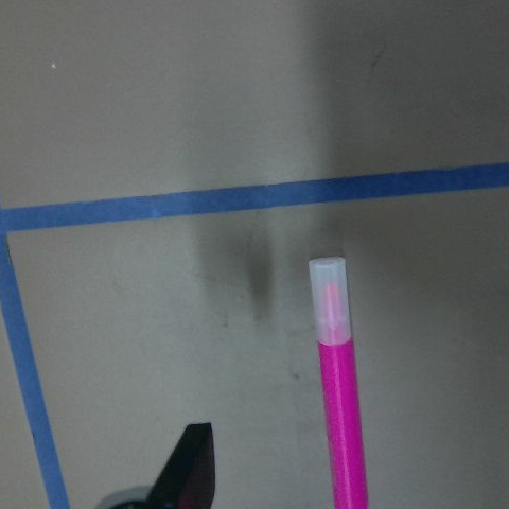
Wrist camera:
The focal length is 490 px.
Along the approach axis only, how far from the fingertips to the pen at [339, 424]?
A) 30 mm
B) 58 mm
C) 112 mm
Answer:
B
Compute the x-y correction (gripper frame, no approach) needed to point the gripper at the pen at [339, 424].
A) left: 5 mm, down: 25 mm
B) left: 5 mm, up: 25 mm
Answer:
A
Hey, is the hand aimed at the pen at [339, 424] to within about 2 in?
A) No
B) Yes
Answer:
B
